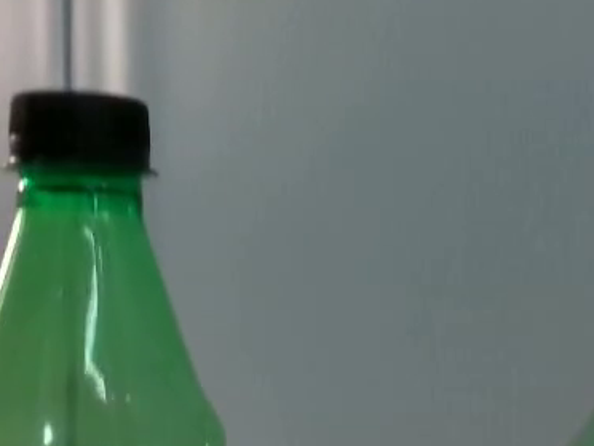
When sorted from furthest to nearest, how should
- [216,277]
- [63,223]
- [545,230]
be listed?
[216,277], [545,230], [63,223]

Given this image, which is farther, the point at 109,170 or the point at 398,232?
the point at 398,232

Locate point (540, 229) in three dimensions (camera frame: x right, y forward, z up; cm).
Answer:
(8.5, 33.7, -0.2)

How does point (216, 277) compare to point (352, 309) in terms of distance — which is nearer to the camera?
point (352, 309)

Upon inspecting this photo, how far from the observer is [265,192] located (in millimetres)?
426

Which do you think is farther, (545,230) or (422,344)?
(422,344)

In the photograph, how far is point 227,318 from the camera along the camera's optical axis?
1.446ft

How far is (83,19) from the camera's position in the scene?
507mm

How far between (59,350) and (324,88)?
22.5cm

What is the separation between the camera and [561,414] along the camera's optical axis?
0.329m

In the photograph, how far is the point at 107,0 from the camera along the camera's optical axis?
1.623 feet

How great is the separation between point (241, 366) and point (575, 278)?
167 millimetres

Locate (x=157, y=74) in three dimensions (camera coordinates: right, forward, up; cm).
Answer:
(-6.4, 47.2, 6.9)

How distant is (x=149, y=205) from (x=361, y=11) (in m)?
0.147

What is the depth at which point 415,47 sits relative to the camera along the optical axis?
37.4 cm

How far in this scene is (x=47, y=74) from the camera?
527mm

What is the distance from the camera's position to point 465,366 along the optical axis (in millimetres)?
356

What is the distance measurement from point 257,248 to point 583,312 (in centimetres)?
15.6

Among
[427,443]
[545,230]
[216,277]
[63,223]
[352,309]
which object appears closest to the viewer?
[63,223]

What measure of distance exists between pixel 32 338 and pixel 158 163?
271 mm

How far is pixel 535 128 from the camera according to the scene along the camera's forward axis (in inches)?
13.36

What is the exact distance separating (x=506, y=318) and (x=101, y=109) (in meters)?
0.187

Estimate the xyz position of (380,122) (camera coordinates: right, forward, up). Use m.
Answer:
(0.033, 0.385, 0.039)
